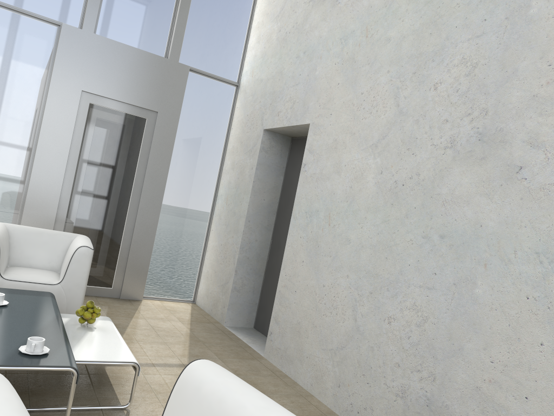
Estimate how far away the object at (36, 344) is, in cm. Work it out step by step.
Opposite edges: (26, 345), (44, 345)
Real size: about 8.5 cm
Size in pixels = 44 - 26 = 18 px
Focal length: about 480 px
Depth = focal length * real size / size in pixels = 480 * 8.5 / 18 = 226.7 cm
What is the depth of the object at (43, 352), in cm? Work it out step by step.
Opposite edges: (18, 349), (49, 351)
Real size: about 14.6 cm
Size in pixels = sqrt((49 - 18)^2 + (351 - 349)^2) = 31 px
Depth = focal length * real size / size in pixels = 480 * 14.6 / 31 = 226.1 cm
